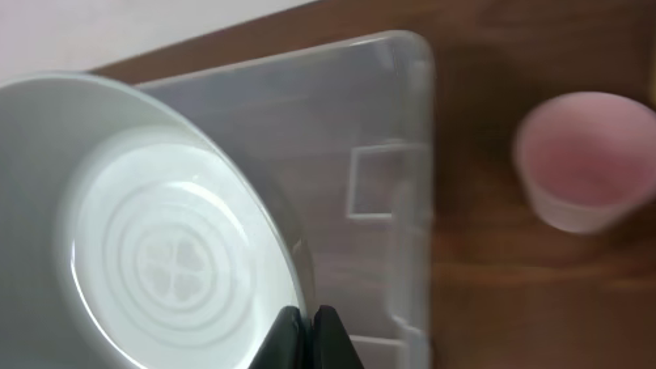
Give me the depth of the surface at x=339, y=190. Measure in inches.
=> 15.7 inches
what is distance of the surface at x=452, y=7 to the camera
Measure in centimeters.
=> 43.6 centimeters
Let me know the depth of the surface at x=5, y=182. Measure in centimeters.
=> 12.7 centimeters
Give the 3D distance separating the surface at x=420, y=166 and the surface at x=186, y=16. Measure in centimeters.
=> 37.4 centimeters
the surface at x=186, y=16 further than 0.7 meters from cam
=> no
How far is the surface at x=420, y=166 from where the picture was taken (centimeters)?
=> 38.1 centimeters
